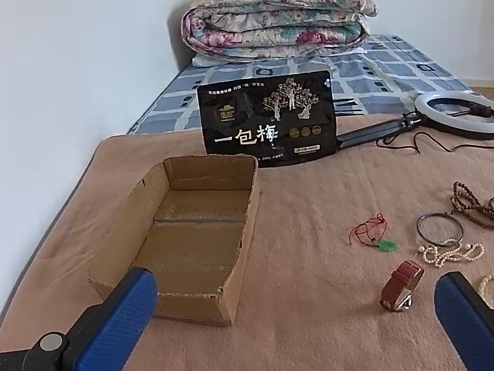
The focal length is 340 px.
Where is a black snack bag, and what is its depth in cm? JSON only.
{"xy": [270, 119], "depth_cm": 57.6}
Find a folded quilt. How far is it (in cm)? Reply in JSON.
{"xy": [276, 12], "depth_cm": 114.7}
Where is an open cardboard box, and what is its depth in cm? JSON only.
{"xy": [183, 235], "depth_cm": 44.8}
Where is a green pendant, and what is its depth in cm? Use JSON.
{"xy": [372, 233], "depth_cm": 43.8}
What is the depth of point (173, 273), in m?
0.391
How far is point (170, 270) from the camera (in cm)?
39.5
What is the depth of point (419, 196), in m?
0.494
